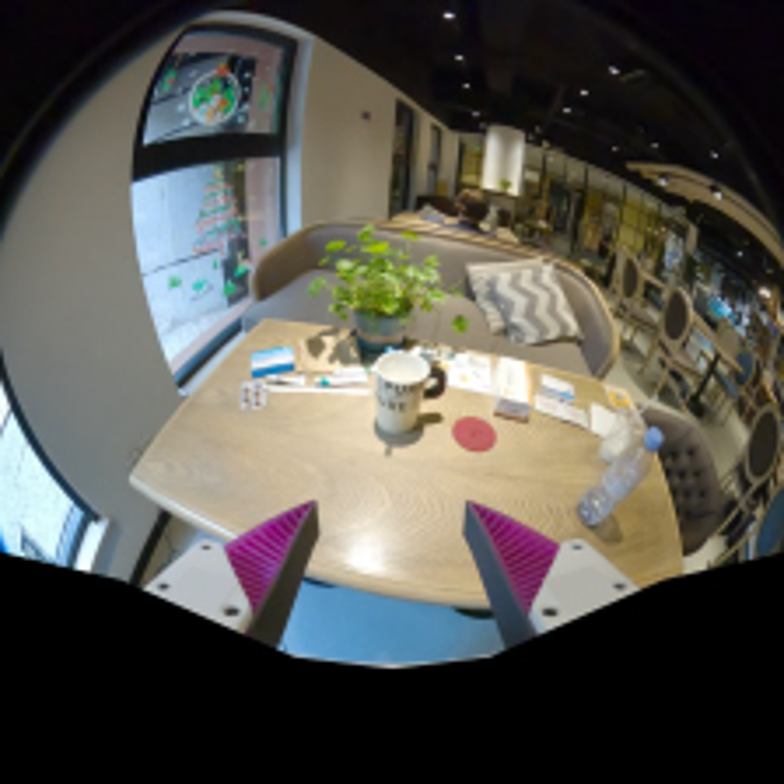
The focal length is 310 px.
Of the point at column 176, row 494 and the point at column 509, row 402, the point at column 176, row 494 is lower.
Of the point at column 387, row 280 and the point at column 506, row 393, the point at column 387, row 280 is higher.
